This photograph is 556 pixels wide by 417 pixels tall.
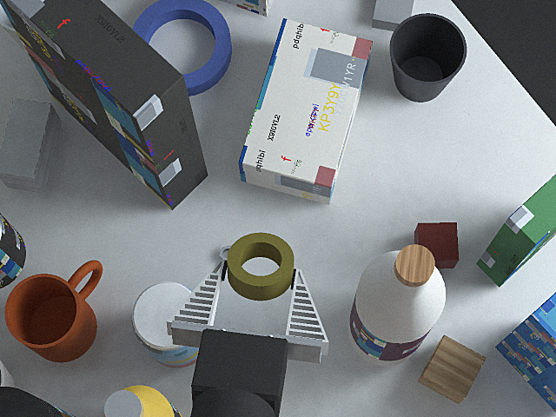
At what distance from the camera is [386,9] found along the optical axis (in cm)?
123.1

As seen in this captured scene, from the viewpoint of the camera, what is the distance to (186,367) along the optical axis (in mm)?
1151

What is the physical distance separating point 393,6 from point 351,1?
5.3cm

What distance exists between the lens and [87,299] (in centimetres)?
117.1

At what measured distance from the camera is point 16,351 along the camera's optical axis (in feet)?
3.799

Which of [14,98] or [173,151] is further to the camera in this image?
[14,98]

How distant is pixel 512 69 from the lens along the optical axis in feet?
6.733

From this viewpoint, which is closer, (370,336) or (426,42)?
(370,336)

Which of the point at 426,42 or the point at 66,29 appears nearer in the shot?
the point at 66,29

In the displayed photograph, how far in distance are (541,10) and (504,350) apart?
3.633 feet

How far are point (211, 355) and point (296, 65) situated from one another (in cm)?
45.7

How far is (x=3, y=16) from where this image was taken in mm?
1180

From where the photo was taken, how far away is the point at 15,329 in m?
1.082

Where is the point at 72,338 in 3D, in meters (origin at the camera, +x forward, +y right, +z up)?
(1.080, -0.195, -0.123)

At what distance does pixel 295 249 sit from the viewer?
3.880 ft

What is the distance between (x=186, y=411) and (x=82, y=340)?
0.126m

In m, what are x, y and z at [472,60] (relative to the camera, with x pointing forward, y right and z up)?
(1.237, 0.212, 0.161)

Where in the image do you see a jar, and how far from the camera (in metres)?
[155, 323], 1.045 metres
